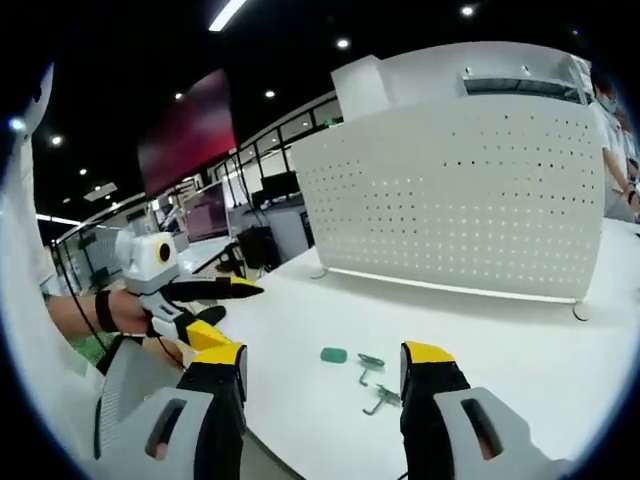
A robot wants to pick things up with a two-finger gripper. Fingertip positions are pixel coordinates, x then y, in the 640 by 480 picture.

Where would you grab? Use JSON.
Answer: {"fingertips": [[332, 368], [341, 344]]}

